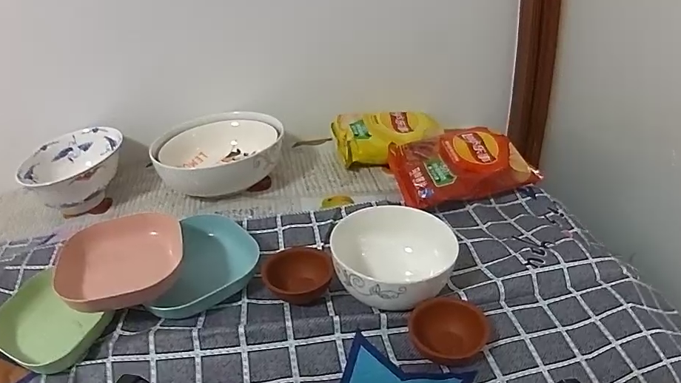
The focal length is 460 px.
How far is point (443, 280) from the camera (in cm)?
40.6
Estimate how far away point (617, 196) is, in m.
0.612
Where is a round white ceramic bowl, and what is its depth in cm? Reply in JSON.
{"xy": [392, 255], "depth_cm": 47.4}
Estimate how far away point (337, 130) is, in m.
0.680
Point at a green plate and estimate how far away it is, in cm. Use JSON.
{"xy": [38, 332], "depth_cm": 40.4}
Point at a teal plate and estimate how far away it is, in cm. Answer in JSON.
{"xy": [220, 262], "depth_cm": 49.8}
